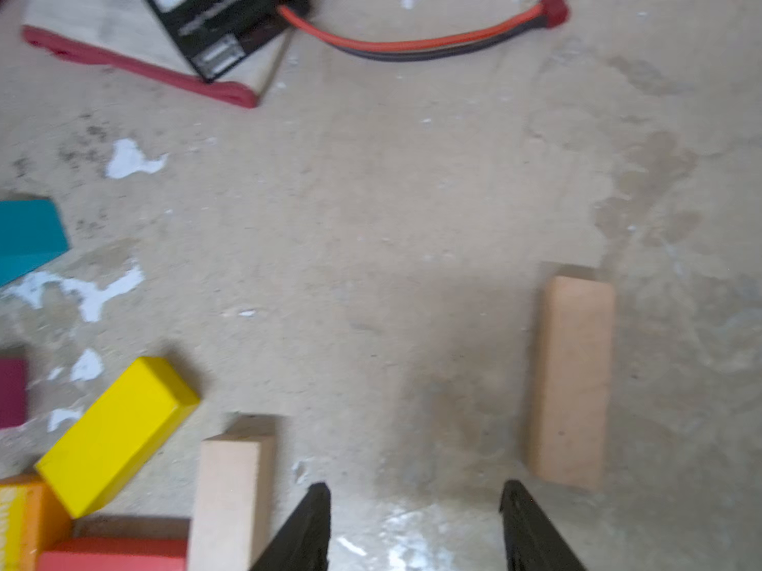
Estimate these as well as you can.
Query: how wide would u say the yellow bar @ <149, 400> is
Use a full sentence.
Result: The real width of the yellow bar @ <149, 400> is roughly 1.2 in.
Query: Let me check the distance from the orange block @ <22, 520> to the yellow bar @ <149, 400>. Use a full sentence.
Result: A straight line from the orange block @ <22, 520> to the yellow bar @ <149, 400> would be 2.5 in long.
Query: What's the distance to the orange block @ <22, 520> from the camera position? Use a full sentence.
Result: The scene depth at the orange block @ <22, 520> is 5.5 in.
